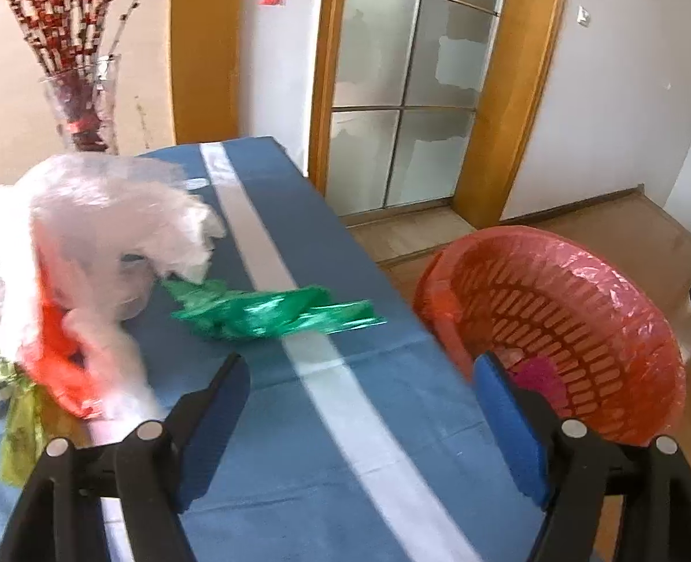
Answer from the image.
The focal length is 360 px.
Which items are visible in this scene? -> Plastic bags, table, basket, vase with stems, door, gripper fingers
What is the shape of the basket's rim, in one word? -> Round
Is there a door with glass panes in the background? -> Yes, there is a door with glass panes in the background.
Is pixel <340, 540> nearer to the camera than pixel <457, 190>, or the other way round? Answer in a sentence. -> Pixel <340, 540> is the nearer one.
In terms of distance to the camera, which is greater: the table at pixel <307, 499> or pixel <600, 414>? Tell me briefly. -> Farther: pixel <600, 414>
